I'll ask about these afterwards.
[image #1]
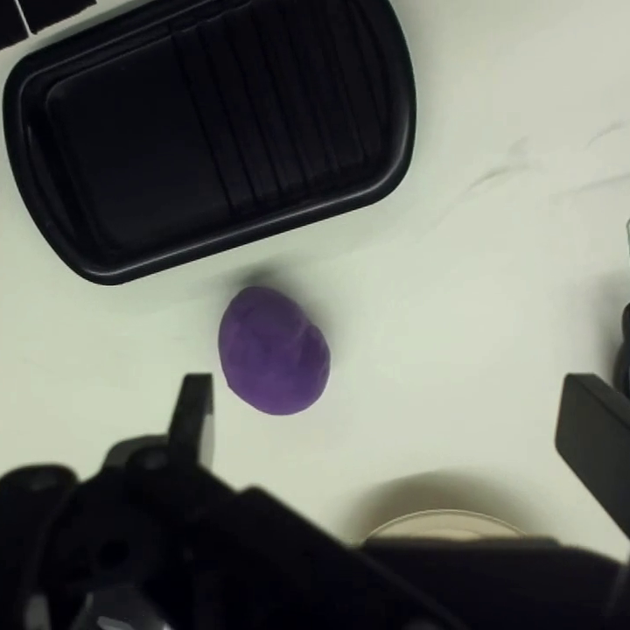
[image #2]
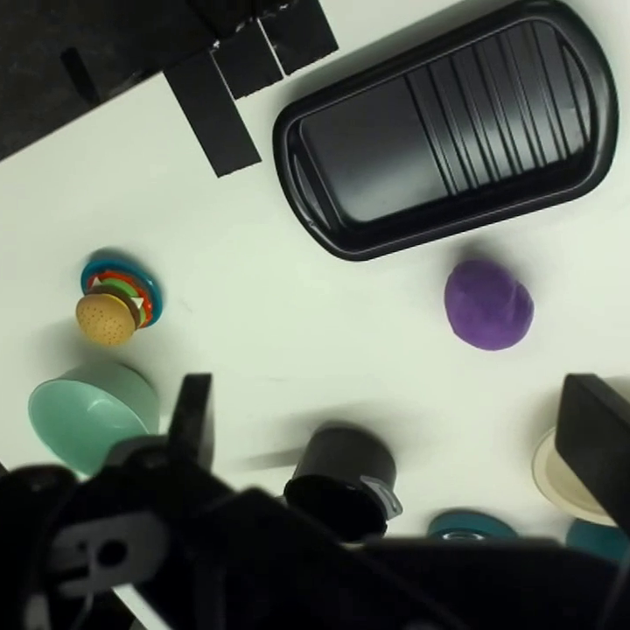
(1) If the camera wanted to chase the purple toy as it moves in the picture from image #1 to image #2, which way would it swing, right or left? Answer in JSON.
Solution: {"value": "right"}
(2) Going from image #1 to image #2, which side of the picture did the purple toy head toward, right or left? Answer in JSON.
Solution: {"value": "right"}
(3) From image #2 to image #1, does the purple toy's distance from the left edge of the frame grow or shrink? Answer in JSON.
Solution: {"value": "shrink"}
